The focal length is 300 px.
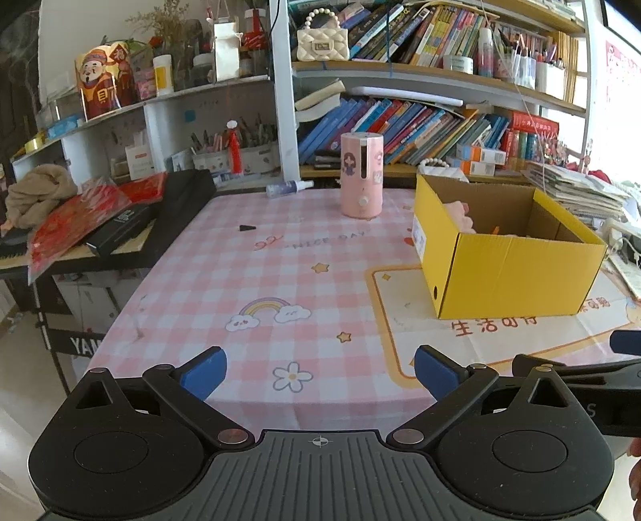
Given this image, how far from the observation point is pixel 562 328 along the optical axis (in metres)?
0.301

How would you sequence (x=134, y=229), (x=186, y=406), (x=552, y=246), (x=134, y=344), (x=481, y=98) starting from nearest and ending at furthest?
1. (x=186, y=406)
2. (x=552, y=246)
3. (x=134, y=344)
4. (x=134, y=229)
5. (x=481, y=98)

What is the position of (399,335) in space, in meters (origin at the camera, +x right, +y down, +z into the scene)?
(0.086, 0.065, 0.322)

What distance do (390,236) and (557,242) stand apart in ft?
0.962

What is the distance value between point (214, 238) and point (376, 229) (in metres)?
0.302

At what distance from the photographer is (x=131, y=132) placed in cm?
86.8

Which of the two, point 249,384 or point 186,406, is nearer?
point 186,406

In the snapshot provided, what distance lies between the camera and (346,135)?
0.511 meters

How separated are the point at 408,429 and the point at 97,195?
0.919m

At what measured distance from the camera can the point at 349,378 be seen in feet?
0.916

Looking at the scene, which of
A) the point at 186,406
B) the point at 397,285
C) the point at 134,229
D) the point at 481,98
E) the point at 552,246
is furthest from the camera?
the point at 481,98

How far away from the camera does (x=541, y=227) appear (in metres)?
0.409

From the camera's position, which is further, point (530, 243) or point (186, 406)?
point (530, 243)

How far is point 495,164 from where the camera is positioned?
0.735 meters

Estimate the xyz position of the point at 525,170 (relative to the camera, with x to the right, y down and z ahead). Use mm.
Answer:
(606, -317, 699)

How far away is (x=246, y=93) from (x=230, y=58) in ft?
1.154

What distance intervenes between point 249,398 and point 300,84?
90.3 cm

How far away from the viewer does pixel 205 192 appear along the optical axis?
70.6 cm

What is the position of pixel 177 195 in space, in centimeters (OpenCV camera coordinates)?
(-33.5, -18.9, 62.2)

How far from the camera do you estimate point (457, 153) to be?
72.7 centimetres

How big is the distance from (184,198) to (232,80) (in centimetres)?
31.0

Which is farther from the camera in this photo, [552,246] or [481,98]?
[481,98]

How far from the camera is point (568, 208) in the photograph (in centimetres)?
54.6
